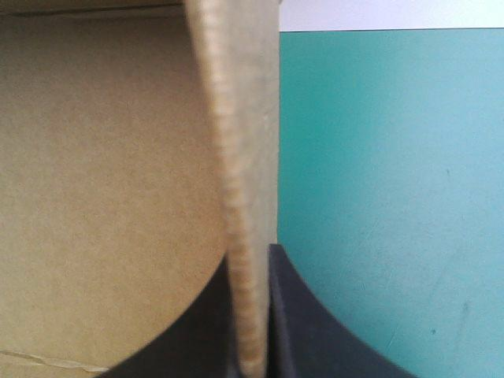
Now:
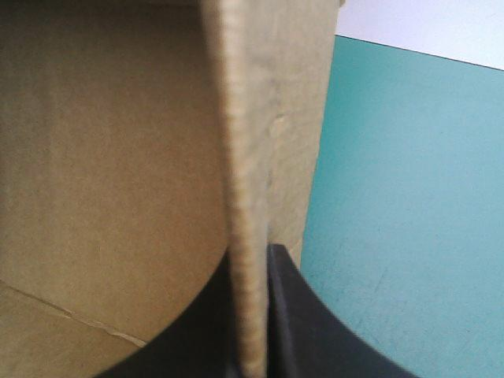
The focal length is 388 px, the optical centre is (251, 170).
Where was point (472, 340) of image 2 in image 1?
[368, 235]
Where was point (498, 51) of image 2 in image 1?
[392, 13]
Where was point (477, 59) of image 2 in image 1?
[376, 24]
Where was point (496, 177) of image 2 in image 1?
[388, 113]
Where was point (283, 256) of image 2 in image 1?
on the gripper
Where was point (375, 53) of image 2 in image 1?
[297, 40]
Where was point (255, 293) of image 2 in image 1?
moved
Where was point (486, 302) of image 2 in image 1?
[378, 207]
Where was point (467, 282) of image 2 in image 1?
[365, 195]
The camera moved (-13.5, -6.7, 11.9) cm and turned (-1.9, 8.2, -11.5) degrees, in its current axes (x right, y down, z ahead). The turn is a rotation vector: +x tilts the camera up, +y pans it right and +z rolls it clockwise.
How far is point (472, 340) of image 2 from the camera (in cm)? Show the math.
In image 1: (368, 235)
Lens distortion: small
With the camera's turn undone = (368, 235) rotated by (1.9, -8.2, 11.5) degrees = (296, 236)
Disparity in x = 296 - 472 = -176 px
Pixels from centre = 296 - 251 = 45 px
Depth = (focal length · move right - pixels from centre · move ahead) / disparity = (388 · (-13.5) - 45 · 11.9) / (-176) = (-5238 - 535.5) / (-176) = -5773.5 / (-176) = 32.8 cm
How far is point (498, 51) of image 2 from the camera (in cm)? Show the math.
In image 1: (392, 13)
Lens distortion: small
With the camera's turn undone = (392, 13) rotated by (1.9, -8.2, 11.5) degrees = (362, 30)
Disparity in x = 362 - 498 = -136 px
Pixels from centre = 362 - 251 = 111 px
Depth = (focal length · move right - pixels from centre · move ahead) / disparity = (388 · (-13.5) - 111 · 11.9) / (-136) = (-5238 - 1320.9) / (-136) = -6558.9 / (-136) = 48.2 cm
